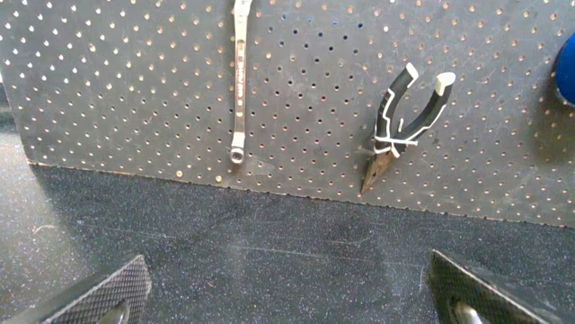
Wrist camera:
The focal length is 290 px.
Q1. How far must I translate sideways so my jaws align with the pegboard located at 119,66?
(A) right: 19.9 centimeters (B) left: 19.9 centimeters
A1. B

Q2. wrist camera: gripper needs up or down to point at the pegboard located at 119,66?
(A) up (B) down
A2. A

